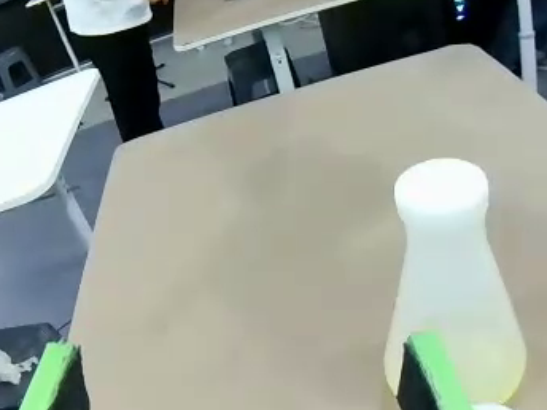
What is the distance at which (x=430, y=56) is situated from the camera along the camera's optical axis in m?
0.853

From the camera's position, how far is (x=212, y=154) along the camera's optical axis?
2.551 feet

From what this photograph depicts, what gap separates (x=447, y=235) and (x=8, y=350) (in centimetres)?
119.3

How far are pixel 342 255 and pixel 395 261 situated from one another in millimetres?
52

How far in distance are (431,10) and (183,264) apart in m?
1.622

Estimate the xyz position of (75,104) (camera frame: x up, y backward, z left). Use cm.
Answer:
(21.3, -115.4, 41.7)

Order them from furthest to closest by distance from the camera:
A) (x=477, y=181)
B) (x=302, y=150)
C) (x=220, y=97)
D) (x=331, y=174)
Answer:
(x=220, y=97), (x=302, y=150), (x=331, y=174), (x=477, y=181)

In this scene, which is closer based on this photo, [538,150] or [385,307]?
[385,307]

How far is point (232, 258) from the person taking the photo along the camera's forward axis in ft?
1.893

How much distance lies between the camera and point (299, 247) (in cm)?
56.5

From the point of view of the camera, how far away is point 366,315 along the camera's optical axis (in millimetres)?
466

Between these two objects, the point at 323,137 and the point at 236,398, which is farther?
the point at 323,137

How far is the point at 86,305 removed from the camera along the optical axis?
0.572 meters

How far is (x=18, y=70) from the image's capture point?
448.8 cm

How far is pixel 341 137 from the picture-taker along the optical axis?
2.364 ft

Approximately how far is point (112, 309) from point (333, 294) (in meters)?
0.224

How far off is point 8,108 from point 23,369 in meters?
0.619

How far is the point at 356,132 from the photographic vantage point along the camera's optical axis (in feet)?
2.360

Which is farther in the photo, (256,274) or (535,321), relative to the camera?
(256,274)

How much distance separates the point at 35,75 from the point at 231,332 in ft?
15.224

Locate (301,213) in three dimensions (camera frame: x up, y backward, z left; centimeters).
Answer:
(-0.9, -60.8, -3.0)

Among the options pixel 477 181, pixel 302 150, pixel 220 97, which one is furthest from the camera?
pixel 220 97

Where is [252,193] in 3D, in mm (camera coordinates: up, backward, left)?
(14, -670, 25)
